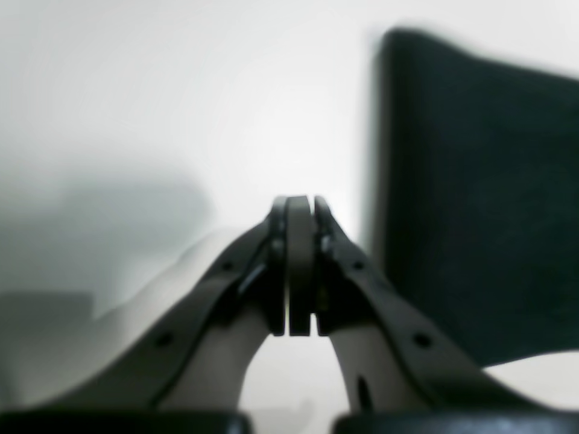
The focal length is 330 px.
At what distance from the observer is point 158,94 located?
0.488 feet

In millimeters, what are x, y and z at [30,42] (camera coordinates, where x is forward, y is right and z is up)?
(138, -109, 73)

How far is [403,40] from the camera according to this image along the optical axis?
18.3cm

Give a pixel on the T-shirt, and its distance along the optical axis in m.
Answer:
(507, 211), 0.205 m

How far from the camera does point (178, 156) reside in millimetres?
153

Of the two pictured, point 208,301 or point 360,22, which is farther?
point 360,22

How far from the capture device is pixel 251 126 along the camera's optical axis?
6.27 inches

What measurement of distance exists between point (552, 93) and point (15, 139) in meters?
0.303

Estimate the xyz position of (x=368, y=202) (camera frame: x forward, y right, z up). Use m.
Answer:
(0.180, 0.044, 0.008)

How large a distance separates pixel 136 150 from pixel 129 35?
0.168 ft

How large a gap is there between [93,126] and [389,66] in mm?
152

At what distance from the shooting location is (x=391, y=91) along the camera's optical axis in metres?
0.182

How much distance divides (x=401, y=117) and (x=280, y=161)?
0.077 metres

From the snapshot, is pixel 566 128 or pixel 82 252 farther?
pixel 566 128

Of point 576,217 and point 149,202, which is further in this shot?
point 576,217

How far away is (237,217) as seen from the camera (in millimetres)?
164

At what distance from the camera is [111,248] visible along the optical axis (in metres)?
0.152

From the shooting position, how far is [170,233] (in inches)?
6.05
